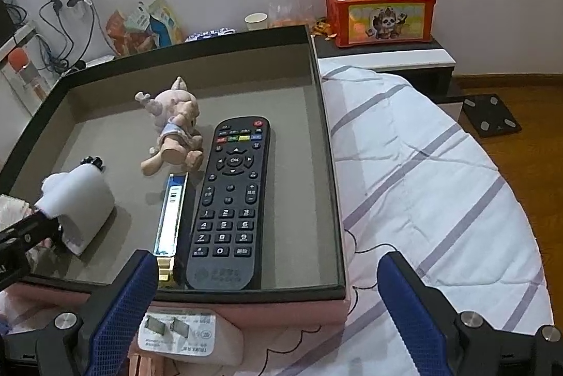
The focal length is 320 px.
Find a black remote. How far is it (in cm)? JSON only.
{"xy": [227, 237], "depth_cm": 18.4}
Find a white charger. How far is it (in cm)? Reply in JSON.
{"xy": [193, 336], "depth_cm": 12.7}
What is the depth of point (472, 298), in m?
0.149
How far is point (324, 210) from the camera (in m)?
0.206
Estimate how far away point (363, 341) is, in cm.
15.1
